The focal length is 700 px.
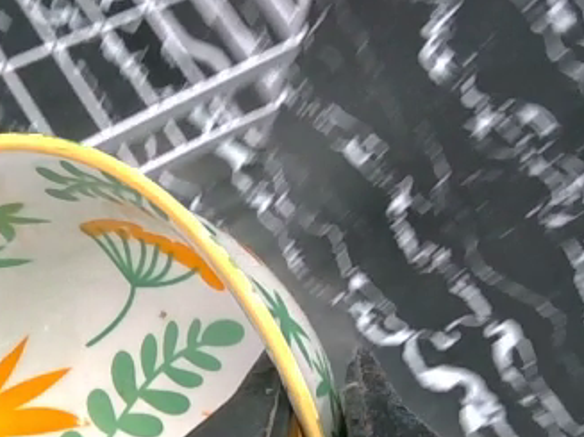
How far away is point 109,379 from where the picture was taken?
17.1 centimetres

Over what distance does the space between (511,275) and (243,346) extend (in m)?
0.284

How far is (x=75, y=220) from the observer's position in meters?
0.153

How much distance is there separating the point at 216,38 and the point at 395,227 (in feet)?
0.504

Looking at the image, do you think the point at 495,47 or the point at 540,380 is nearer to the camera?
the point at 540,380

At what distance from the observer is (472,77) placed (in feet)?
1.472

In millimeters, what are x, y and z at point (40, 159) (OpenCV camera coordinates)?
(-47, -11, 134)

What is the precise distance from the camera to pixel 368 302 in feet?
1.244

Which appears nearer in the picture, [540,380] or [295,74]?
[540,380]

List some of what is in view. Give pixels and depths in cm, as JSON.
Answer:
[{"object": "leaf-and-flower bowl", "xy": [41, 321], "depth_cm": 17.1}]

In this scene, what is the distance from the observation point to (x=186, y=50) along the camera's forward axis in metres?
0.417

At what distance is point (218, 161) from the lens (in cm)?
39.5

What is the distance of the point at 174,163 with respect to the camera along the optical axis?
388 mm

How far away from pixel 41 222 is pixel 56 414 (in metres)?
0.050

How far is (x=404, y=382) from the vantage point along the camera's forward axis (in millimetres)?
366

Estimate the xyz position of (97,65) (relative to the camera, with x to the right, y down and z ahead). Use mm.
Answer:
(-108, -85, 403)

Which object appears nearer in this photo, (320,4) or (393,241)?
(393,241)

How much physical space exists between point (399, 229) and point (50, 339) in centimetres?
25.8
